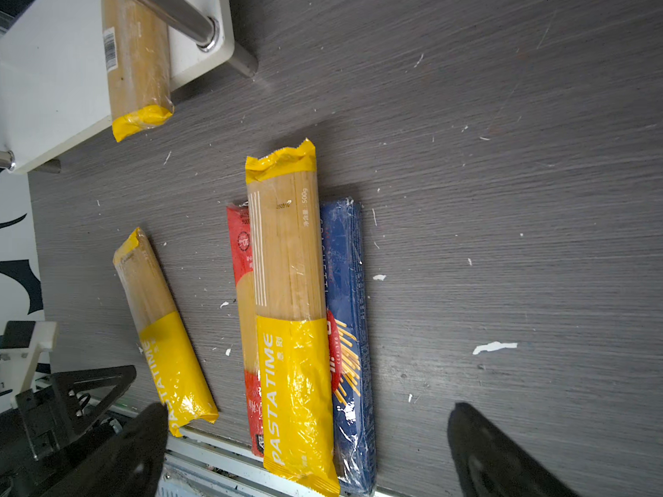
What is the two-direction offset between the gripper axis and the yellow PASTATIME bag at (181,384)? Move 19.5 centimetres left and 25.4 centimetres down.
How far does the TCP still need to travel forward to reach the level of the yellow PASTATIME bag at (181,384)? Still 22.5 centimetres.
